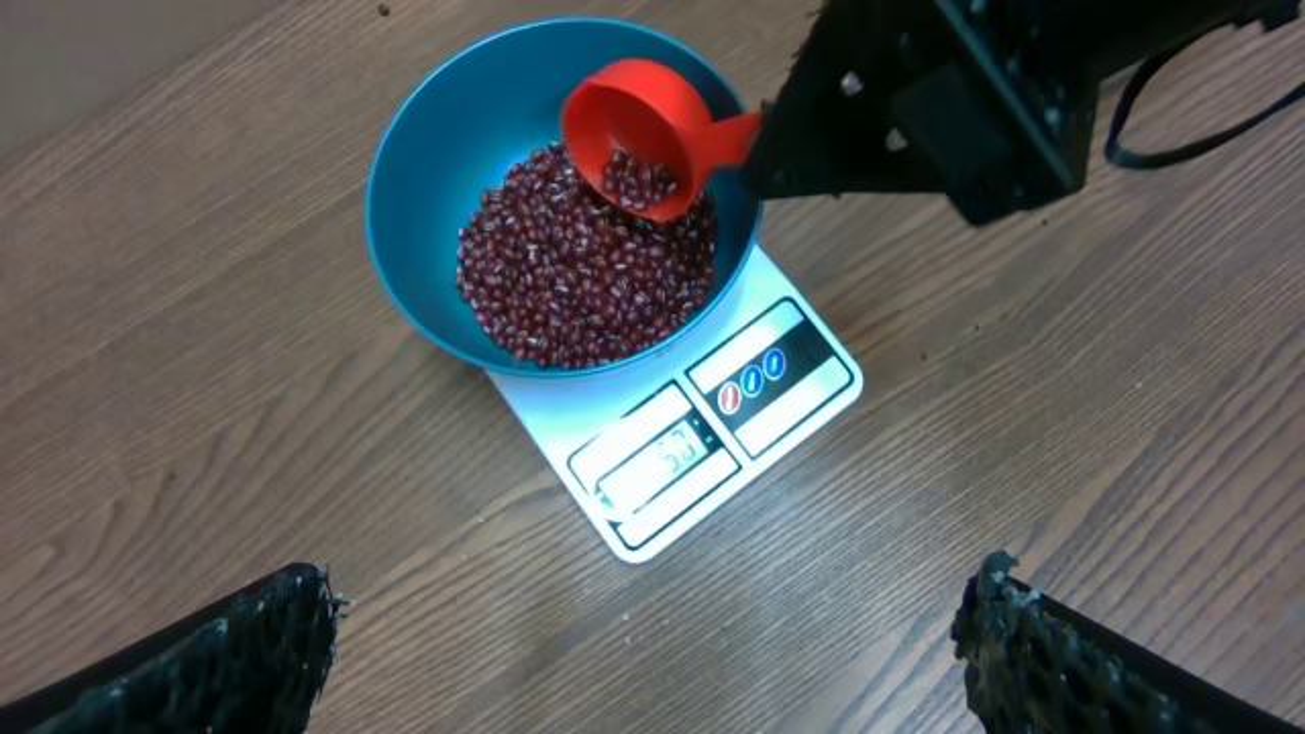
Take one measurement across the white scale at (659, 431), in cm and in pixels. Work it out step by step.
Physical size ≈ 15.2 cm
Opposite edges: (559, 474), (803, 299)
Size in pixels = √((803 − 559)² + (474 − 299)²) = 300 px
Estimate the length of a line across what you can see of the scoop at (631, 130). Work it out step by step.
Physical size ≈ 6.5 cm
Opposite edges: (567, 98), (711, 170)
Size in pixels = √((711 − 567)² + (170 − 98)²) = 161 px
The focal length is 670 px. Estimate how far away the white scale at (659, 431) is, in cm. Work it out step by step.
Depth = focal length × physical size / size in pixels = 670 × 15.2 / 300 = 33.9 cm
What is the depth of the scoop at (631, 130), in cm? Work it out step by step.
Depth = focal length × physical size / size in pixels = 670 × 6.5 / 161 = 27.0 cm
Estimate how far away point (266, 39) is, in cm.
44.0
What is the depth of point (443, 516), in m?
0.343
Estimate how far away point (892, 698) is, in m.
0.307
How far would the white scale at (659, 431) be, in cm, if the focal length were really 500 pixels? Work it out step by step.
Depth = focal length × physical size / size in pixels = 500 × 15.2 / 300 = 25.3 cm
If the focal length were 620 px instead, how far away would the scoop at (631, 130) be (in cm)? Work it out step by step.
Depth = focal length × physical size / size in pixels = 620 × 6.5 / 161 = 25.0 cm
